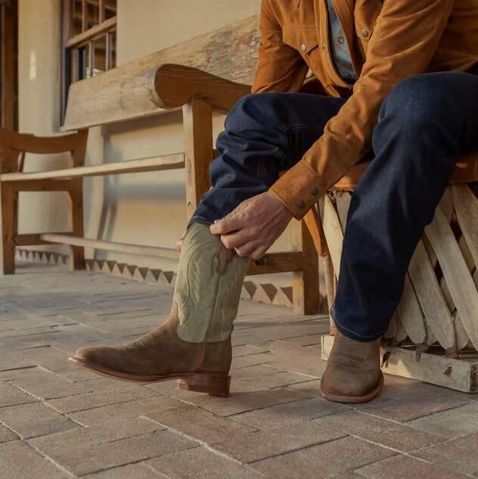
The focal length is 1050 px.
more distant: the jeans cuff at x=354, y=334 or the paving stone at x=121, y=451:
the jeans cuff
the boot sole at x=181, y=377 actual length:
1.0 feet
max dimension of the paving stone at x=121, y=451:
0.7 feet
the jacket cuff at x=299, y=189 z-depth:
6.0 feet
